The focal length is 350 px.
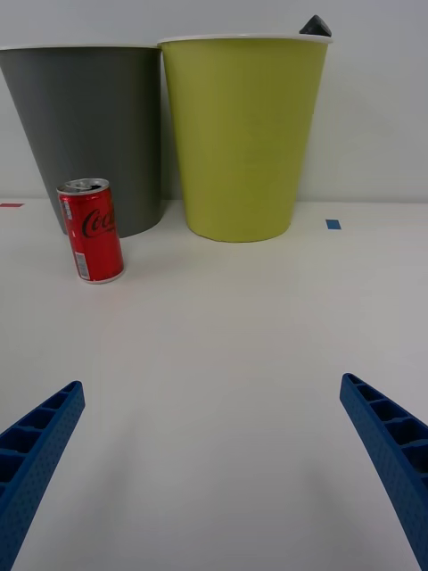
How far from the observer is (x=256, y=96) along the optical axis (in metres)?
0.369

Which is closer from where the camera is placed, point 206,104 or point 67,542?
point 67,542

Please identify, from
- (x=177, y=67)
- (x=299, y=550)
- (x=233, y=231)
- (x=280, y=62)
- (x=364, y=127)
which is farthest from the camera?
(x=364, y=127)

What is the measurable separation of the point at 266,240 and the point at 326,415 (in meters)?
0.286

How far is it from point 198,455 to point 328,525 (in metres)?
0.081

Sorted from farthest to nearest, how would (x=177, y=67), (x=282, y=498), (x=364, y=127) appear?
(x=364, y=127) → (x=177, y=67) → (x=282, y=498)

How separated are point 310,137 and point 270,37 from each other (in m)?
0.249

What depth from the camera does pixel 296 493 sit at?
0.196 m

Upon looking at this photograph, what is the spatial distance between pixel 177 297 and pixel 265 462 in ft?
0.640

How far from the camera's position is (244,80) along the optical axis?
0.358 meters

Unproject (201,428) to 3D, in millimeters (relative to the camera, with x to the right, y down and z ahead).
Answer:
(-7, 95, 233)

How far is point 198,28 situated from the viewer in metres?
0.491

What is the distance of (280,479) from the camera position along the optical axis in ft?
0.666

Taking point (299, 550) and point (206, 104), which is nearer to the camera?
point (299, 550)

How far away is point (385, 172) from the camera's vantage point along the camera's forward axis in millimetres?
580

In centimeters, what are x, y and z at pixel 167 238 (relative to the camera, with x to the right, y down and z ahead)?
(-6.4, -6.7, 49.5)

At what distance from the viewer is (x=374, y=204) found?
593 mm

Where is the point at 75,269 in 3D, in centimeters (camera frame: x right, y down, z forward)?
(-16.6, -2.0, 42.2)

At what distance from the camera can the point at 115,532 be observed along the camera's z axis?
0.181m

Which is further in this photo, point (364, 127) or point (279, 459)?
point (364, 127)

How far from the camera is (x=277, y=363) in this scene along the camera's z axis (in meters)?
0.283

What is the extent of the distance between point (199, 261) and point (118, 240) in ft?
0.330

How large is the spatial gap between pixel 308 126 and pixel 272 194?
0.093 meters
